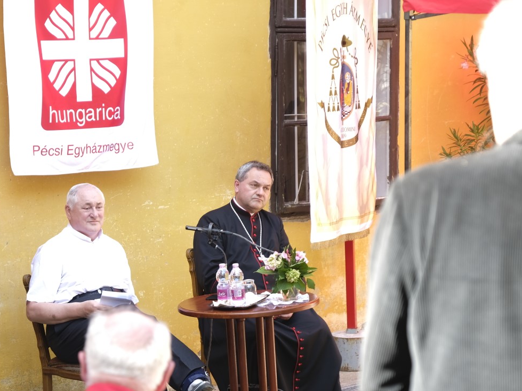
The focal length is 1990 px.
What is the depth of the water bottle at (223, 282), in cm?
971.1
